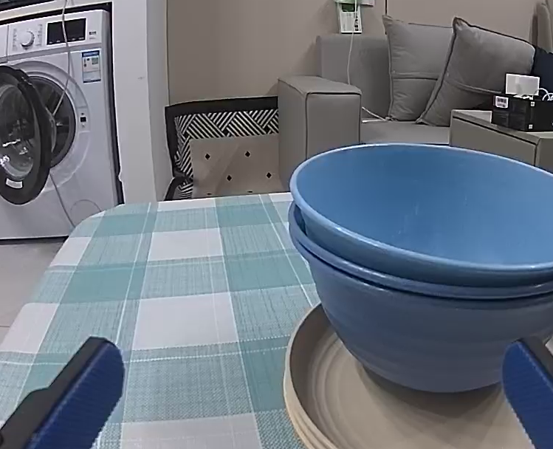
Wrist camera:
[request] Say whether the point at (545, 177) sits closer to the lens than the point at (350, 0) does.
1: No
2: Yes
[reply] 2: Yes
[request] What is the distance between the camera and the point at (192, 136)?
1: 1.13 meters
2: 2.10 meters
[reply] 2: 2.10 meters
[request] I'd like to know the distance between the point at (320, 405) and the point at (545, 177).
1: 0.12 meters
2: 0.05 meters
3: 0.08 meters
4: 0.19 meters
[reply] 4: 0.19 meters
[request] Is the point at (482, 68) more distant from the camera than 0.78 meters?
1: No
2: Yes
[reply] 2: Yes
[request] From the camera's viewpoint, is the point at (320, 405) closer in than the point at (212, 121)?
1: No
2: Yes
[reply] 2: Yes
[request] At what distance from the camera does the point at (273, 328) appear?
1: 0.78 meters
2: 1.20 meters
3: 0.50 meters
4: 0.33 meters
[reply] 4: 0.33 meters
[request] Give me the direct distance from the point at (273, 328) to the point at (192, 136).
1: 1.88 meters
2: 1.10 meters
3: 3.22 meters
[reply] 1: 1.88 meters
